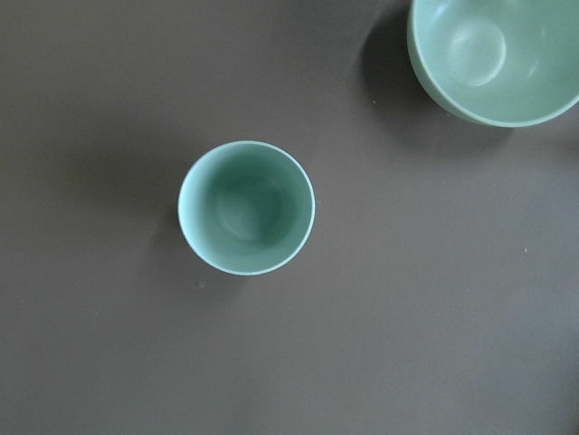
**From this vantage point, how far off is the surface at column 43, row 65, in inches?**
Around 12 inches.

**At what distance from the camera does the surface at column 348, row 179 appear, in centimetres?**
Around 32 centimetres.

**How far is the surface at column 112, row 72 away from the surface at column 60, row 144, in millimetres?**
Around 66 millimetres.

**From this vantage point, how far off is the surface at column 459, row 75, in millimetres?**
Around 319 millimetres.

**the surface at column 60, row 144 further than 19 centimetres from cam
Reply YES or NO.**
YES.

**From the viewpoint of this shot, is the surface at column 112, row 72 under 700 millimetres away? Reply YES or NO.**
YES.

